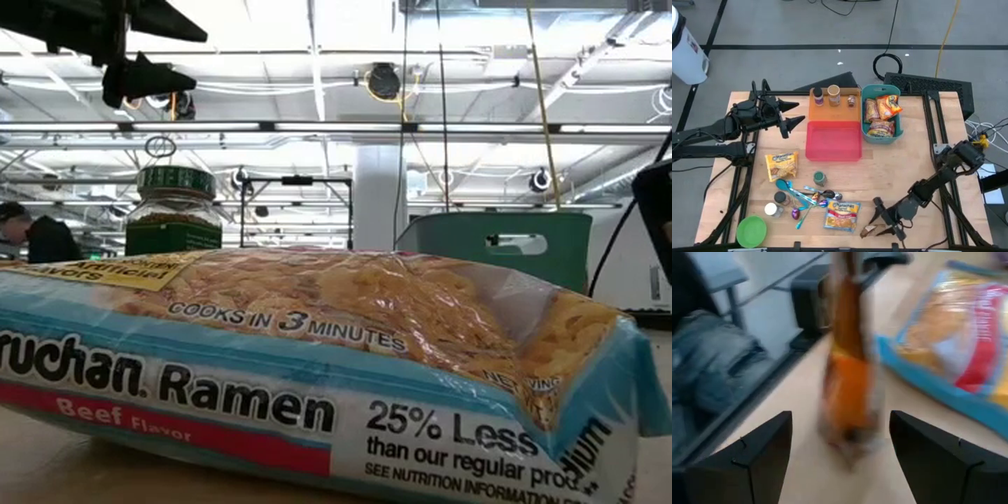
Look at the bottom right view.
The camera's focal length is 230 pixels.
Prompt: how should u move the fingers to reach the blurred snack near (849, 393) (side, height, depth)
(Unit: centimetres) Roughly is fine.
Response: Right by 0 centimeters, up by 2 centimeters, back by 2 centimeters

